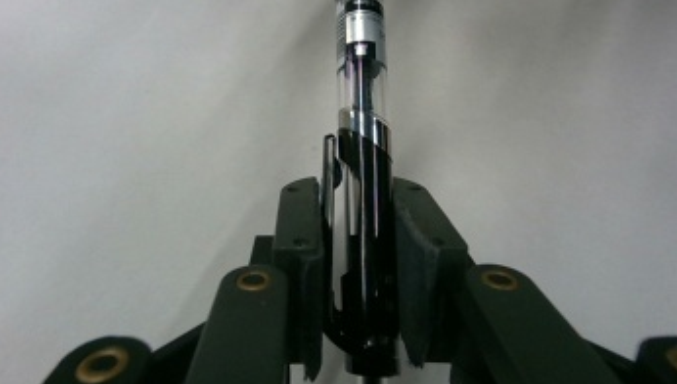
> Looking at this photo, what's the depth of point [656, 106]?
14.6 cm
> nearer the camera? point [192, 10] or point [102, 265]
Point [102, 265]
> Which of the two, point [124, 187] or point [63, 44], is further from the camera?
Point [63, 44]
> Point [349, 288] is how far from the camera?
7.9 cm
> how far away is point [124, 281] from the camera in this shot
11.7 cm
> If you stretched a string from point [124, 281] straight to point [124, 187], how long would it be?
3.1 cm
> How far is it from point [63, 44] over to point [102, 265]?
10.0 cm
